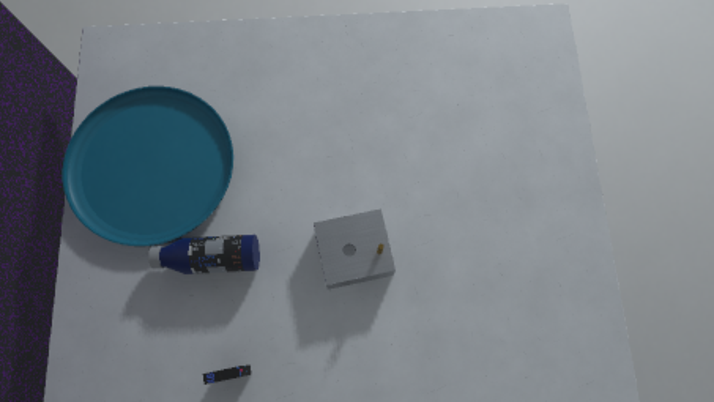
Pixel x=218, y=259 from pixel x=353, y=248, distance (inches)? Around 6.9 inches
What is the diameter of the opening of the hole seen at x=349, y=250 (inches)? Around 0.7 inches
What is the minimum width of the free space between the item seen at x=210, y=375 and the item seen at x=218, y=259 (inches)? Around 4.8 inches
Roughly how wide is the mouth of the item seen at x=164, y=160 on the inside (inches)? Around 9.4 inches
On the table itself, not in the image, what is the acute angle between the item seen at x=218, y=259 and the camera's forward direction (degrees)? Around 85 degrees
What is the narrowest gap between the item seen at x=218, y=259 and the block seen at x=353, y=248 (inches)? Around 3.1 inches
